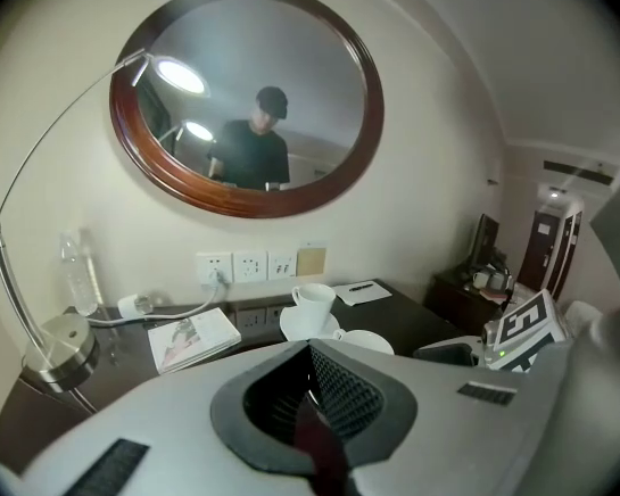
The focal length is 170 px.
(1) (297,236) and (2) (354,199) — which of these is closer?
(1) (297,236)

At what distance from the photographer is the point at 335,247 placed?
0.578 meters

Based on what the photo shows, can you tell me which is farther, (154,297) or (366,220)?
(366,220)

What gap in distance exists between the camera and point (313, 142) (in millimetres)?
436

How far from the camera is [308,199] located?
0.464 m

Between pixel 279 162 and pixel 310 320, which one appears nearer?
pixel 310 320

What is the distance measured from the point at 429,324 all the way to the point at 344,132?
2.102 ft

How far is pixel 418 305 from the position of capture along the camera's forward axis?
52.8 cm

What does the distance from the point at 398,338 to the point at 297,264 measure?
35.4 centimetres

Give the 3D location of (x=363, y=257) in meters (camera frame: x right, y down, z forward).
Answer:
(0.211, 0.038, 0.656)

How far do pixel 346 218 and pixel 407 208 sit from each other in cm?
35.8

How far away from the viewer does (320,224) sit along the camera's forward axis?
20.79 inches

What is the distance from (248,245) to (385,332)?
1.405 feet

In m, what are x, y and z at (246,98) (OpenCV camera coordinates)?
(-0.153, -0.364, 0.324)

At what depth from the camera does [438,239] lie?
0.939m

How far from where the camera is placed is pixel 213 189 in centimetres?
34.8

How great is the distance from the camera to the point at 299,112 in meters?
0.392

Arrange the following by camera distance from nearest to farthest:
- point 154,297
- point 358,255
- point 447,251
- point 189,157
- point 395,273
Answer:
point 189,157 → point 154,297 → point 358,255 → point 395,273 → point 447,251

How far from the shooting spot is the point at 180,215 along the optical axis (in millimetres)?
346

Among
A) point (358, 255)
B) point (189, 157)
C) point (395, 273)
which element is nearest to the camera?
point (189, 157)

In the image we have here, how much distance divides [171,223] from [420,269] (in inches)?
45.72

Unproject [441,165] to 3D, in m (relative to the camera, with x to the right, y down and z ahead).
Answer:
(0.733, -0.462, 0.765)

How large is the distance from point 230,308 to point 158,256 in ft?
0.755
